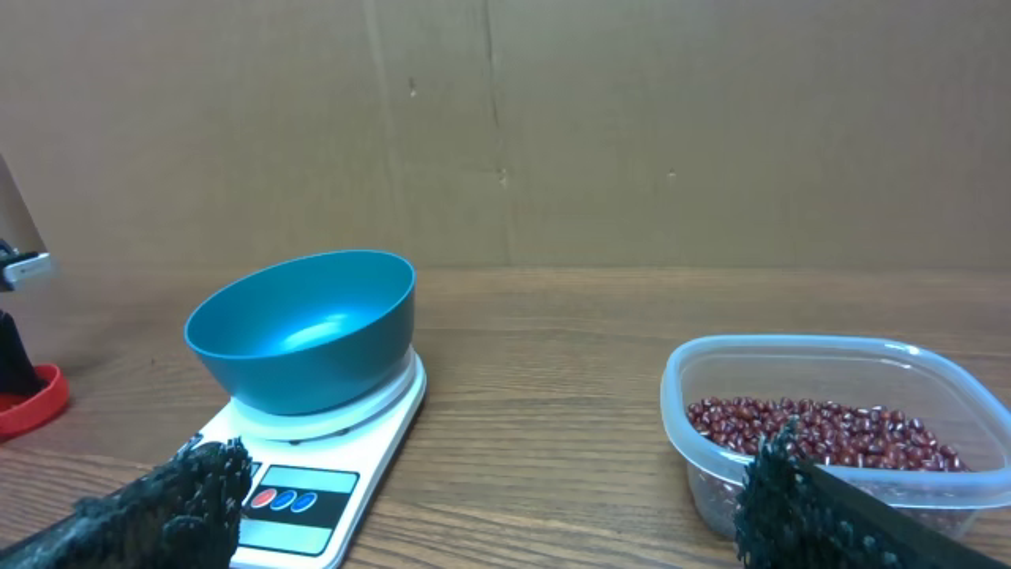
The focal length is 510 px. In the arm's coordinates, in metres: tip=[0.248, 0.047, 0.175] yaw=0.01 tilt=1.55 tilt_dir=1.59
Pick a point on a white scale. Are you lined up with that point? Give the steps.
White scale: pixel (324, 452)
Going straight down, the gripper lands: below the image
Offset right in the image ≈ -0.137 m
Offset up in the image ≈ 0.187 m
Image right, in the arm's axes = (cos(yaw), sin(yaw)) = (cos(0.01), sin(0.01)) = (1.000, 0.010)
Image up, in the arm's axes = (-sin(yaw), cos(yaw)) = (-0.010, 1.000)
Move = offset right * image right + offset up * image up = -0.137 * (1.000, 0.010) + 0.187 * (-0.010, 1.000) = (-0.139, 0.186) m
New position = tip + move = (0.248, 0.047) + (-0.139, 0.186) = (0.109, 0.233) m
Distance to move = sqrt((-0.139)^2 + 0.186^2) = 0.232 m
Lined up (within 0.02 m)? 0.232 >= 0.02, so no
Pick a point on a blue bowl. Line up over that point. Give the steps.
Blue bowl: pixel (300, 332)
Going straight down, the gripper lands: below the image
Offset right in the image ≈ -0.194 m
Offset up in the image ≈ 0.313 m
Image right, in the arm's axes = (cos(yaw), sin(yaw)) = (cos(0.01), sin(0.01)) = (1.000, 0.010)
Image up, in the arm's axes = (-sin(yaw), cos(yaw)) = (-0.010, 1.000)
Move = offset right * image right + offset up * image up = -0.194 * (1.000, 0.010) + 0.313 * (-0.010, 1.000) = (-0.197, 0.311) m
New position = tip + move = (0.248, 0.047) + (-0.197, 0.311) = (0.051, 0.358) m
Distance to move = sqrt((-0.197)^2 + 0.311^2) = 0.368 m
Lined up already (within 0.02 m)? 0.368 >= 0.02, so no
